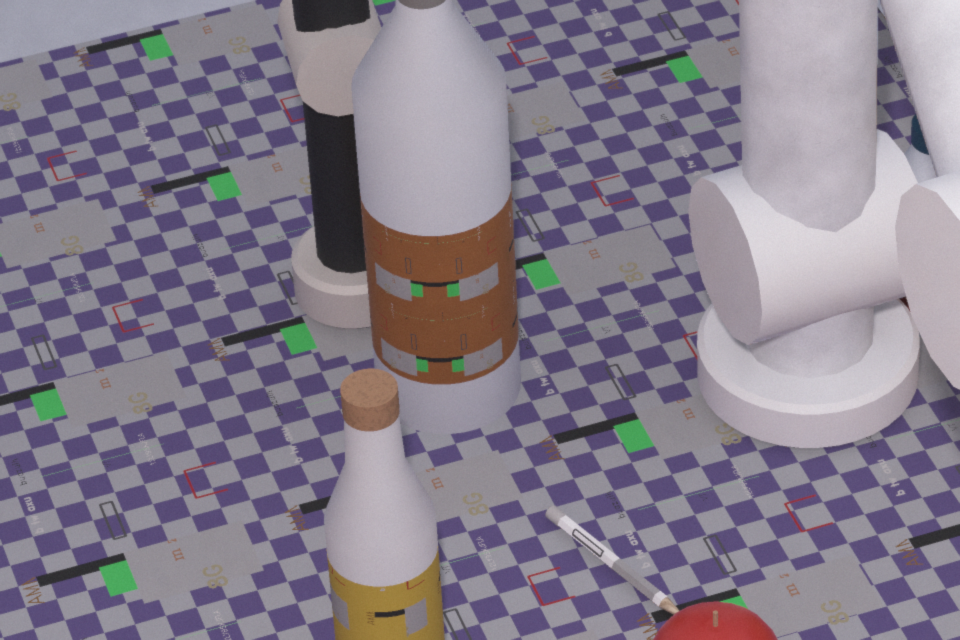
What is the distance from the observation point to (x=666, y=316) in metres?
2.415

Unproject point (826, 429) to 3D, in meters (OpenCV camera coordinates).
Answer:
(0.204, 0.064, 2.307)

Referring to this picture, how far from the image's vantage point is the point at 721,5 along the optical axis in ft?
8.700

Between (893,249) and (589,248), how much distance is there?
269mm

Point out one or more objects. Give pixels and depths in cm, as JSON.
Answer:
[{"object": "pencil", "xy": [610, 559], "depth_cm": 224.8}]

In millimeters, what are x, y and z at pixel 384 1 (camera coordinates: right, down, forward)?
(-65, -217, 2672)

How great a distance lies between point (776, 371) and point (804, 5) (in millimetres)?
270

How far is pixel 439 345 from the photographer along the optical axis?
2.297 meters

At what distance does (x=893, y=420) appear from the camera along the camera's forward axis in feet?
7.643

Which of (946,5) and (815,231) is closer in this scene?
(946,5)

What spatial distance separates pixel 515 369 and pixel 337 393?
112mm

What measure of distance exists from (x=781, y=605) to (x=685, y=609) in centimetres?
10.3

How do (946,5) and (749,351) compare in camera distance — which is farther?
(749,351)

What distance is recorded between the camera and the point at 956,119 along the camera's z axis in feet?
5.952

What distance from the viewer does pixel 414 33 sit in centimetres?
217.9

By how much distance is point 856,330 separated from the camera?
2.306 meters

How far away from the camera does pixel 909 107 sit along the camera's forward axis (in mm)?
2560

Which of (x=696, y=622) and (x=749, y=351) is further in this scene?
(x=749, y=351)
